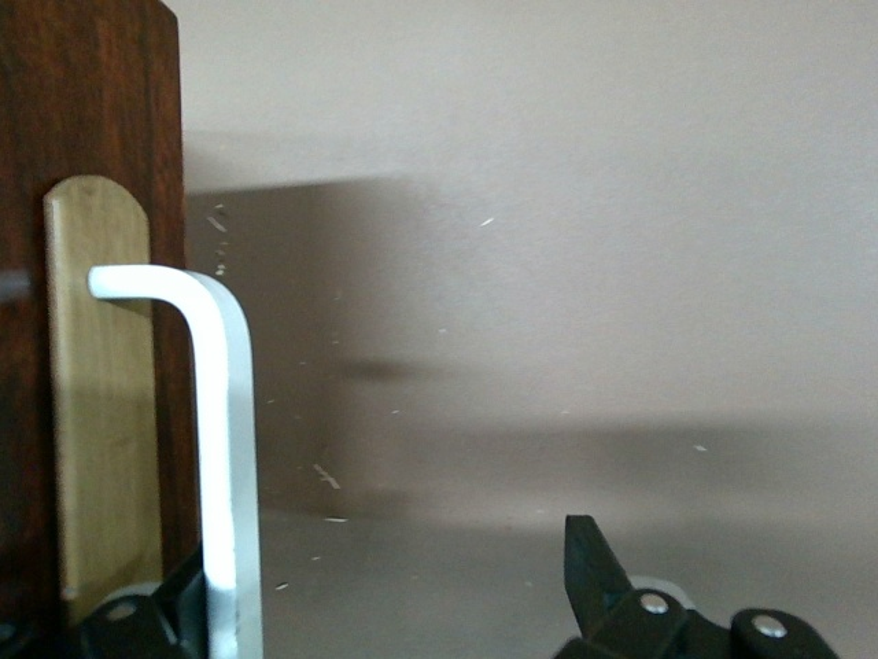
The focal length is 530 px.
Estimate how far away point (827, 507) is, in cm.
23.4
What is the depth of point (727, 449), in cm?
24.1
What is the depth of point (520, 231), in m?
0.25
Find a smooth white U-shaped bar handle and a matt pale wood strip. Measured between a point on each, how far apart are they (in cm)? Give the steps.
Smooth white U-shaped bar handle: pixel (211, 312), depth ≈ 11.1 cm
Matt pale wood strip: pixel (96, 223), depth ≈ 12.5 cm
Gap in the image plane ≈ 4.0 cm
Depth gap = 12.5 − 11.1 = 1.4 cm
Total distance = √(gap in the image plane² + depth gap²) = √(4.0² + 1.4²) = 4.2 cm
